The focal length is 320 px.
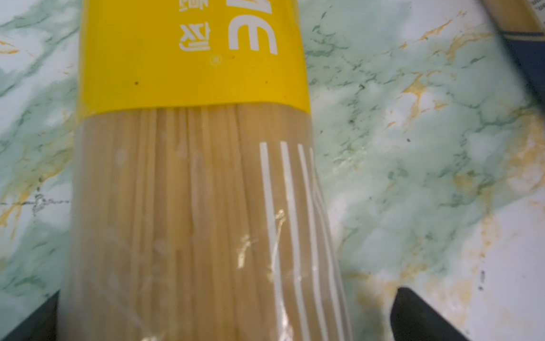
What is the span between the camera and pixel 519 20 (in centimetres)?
13.5

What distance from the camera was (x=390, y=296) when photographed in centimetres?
11.7

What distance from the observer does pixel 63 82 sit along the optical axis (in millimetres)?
111

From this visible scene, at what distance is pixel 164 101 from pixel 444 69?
117mm

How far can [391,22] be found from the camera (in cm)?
14.0

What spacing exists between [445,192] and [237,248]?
0.288ft

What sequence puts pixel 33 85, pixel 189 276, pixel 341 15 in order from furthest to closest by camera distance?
1. pixel 341 15
2. pixel 33 85
3. pixel 189 276

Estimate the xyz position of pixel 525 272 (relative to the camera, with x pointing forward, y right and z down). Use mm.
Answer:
(127, 85, 31)

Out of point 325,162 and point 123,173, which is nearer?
point 123,173

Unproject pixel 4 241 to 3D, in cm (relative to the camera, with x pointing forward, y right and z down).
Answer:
(9.8, -8.8, 2.2)

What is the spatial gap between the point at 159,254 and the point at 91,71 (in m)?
0.05

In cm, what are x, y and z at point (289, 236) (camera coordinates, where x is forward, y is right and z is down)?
(8.1, 0.4, 1.4)

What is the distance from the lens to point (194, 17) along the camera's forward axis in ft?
0.29

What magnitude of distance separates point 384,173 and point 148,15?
97mm

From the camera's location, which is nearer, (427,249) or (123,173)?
(123,173)

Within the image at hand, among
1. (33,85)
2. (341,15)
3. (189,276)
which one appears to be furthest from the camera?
(341,15)

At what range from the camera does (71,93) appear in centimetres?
11.1

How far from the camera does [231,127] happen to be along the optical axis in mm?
82

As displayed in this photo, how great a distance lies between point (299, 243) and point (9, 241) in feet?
0.31

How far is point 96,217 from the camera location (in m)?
0.08

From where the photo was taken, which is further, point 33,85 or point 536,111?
point 536,111

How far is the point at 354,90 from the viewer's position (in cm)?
13.1

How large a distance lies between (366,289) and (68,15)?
5.87 inches
